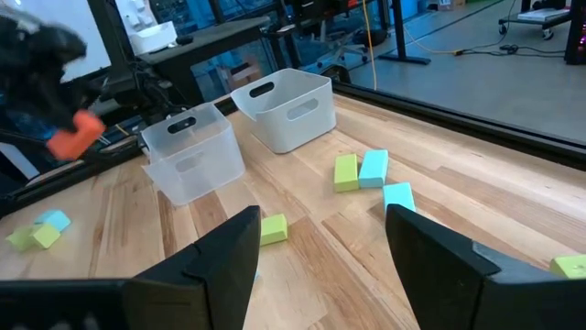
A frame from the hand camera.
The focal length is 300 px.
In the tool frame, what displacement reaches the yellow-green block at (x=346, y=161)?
right: 5.3 cm, down: 7.9 cm, forward: 28.0 cm

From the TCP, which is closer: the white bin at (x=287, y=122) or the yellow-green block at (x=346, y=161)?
yellow-green block

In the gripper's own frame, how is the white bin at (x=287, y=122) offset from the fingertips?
left: 2.9 cm, down: 4.5 cm, forward: 36.6 cm

